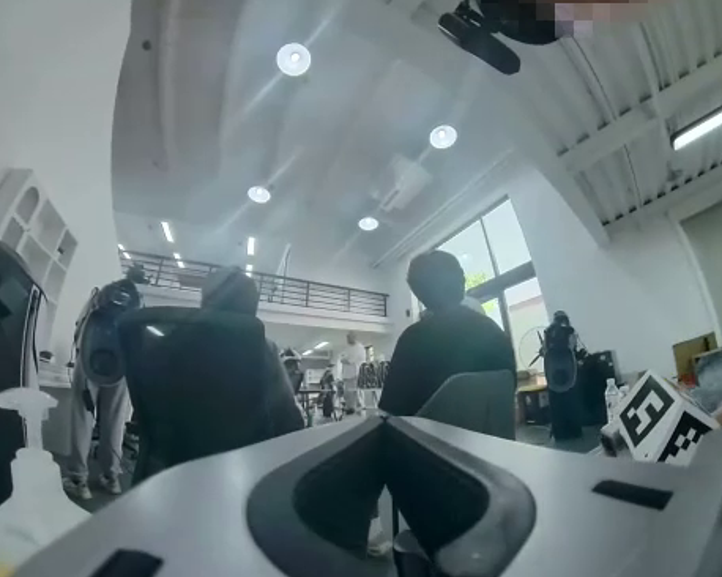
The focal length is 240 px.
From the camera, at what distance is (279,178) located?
17.862ft

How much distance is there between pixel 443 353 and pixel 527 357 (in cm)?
423.0

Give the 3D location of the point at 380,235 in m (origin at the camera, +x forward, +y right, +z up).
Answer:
(7.117, 0.582, 1.618)

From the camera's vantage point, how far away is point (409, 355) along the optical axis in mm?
714

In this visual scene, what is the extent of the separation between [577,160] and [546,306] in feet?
8.481

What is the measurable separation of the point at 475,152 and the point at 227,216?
20.758ft

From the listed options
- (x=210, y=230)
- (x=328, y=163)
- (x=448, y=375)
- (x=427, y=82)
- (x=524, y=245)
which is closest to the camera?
(x=448, y=375)

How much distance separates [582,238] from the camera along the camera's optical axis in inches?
111.07

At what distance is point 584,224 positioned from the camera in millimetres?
2133

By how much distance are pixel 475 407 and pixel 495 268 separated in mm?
4872

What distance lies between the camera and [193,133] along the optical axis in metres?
4.191

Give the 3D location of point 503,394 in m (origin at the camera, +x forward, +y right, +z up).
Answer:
(0.620, 0.443, -0.336)

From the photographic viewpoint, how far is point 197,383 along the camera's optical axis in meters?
0.503

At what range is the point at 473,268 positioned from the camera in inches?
207.39

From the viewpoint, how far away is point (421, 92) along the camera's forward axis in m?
3.540

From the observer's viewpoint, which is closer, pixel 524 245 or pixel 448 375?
pixel 448 375

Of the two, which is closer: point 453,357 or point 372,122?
point 453,357

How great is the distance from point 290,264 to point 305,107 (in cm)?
401.2

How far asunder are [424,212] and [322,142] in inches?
118.66

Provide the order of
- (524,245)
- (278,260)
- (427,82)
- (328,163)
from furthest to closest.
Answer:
(278,260), (328,163), (524,245), (427,82)

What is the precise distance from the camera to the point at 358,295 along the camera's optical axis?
6.989 meters

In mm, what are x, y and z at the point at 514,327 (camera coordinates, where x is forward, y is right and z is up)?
(4080, 3044, -757)

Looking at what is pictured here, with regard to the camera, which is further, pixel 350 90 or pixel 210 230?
pixel 210 230
